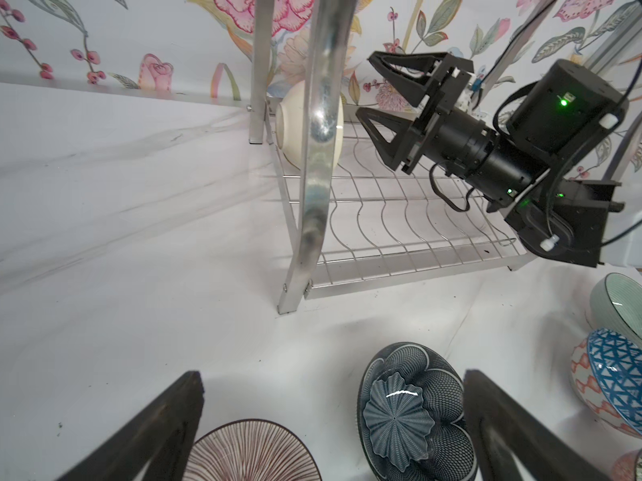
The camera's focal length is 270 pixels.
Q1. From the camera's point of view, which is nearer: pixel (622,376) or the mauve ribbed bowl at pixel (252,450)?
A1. the mauve ribbed bowl at pixel (252,450)

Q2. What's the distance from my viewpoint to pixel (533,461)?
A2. 2.5 inches

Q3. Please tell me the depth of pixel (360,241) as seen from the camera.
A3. 15.2 inches

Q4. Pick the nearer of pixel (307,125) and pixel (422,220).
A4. pixel (307,125)

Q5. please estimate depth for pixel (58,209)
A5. 12.1 inches

